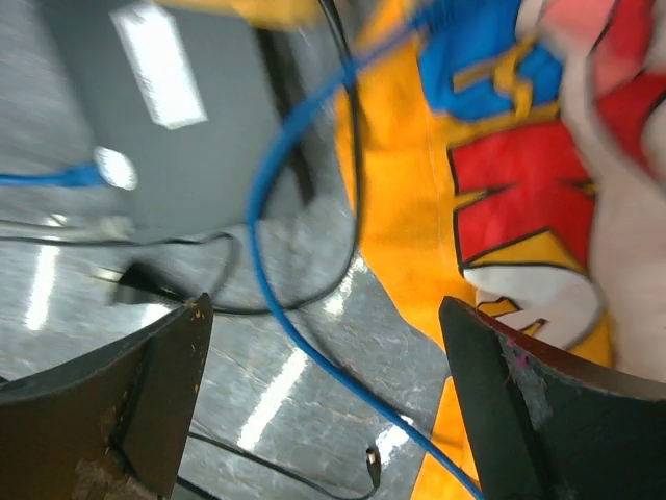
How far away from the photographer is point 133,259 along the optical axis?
259mm

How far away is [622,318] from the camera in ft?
0.45

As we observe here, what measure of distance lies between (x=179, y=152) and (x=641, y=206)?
0.19 metres

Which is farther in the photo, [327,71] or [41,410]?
[327,71]

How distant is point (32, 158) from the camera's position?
0.801ft

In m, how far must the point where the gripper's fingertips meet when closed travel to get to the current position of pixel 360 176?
0.08

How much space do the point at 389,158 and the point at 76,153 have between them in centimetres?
18.3

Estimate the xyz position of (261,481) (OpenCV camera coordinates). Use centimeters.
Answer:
(-5.5, 18.2, 32.0)

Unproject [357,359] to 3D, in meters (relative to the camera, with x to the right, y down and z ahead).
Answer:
(0.016, 0.068, 0.256)

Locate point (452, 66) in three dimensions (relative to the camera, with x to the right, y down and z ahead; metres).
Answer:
(0.048, -0.073, 0.160)

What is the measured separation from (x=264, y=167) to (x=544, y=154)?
0.12 m

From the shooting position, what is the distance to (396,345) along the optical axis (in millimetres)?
246

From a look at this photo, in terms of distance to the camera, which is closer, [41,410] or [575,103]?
[41,410]

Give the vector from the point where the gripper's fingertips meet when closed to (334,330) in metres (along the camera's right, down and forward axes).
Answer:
(0.004, 0.028, 0.102)

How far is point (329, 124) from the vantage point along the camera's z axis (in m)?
0.20

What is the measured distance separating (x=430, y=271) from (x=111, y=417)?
160 mm

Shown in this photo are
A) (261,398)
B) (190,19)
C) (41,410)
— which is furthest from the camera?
(261,398)

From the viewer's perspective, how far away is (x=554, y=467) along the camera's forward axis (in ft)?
0.25

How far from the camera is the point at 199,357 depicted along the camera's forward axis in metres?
0.14

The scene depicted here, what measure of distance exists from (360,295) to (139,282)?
136 millimetres

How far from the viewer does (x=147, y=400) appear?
0.10m

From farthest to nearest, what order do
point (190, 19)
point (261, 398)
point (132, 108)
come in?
1. point (261, 398)
2. point (132, 108)
3. point (190, 19)

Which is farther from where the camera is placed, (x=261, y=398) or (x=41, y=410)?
(x=261, y=398)

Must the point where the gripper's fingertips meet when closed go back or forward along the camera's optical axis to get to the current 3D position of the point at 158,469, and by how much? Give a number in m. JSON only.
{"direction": "back", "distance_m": 0.046}

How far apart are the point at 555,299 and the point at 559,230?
2.8cm

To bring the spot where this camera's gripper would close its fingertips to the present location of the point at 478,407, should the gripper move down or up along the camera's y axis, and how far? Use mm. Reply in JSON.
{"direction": "down", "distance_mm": 24}

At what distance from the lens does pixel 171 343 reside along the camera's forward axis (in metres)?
0.11
